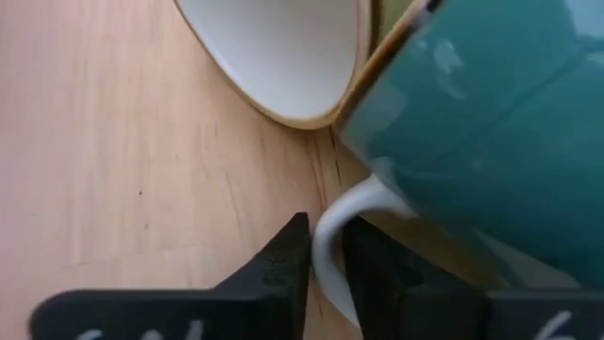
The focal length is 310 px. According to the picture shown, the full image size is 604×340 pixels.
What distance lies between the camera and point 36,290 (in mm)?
94

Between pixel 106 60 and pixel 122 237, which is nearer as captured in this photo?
pixel 122 237

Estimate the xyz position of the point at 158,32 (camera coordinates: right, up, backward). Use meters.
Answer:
(-0.060, 0.060, -0.130)

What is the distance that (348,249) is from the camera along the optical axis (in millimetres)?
92

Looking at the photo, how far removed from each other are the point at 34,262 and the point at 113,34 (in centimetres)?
9.2

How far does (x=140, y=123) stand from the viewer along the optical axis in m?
0.12

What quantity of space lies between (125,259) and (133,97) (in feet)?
0.20

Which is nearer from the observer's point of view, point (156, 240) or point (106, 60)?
point (156, 240)

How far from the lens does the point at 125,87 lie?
0.12 metres

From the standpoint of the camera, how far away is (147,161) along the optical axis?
0.365ft

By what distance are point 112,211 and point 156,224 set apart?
16mm

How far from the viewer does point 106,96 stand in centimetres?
11.8

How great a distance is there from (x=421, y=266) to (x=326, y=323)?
0.05 metres

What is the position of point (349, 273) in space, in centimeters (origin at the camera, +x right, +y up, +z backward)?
(1.5, -3.1, -9.2)

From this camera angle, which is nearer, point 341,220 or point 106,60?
point 341,220

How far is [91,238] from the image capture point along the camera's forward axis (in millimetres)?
101

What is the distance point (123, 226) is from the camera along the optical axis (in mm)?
103
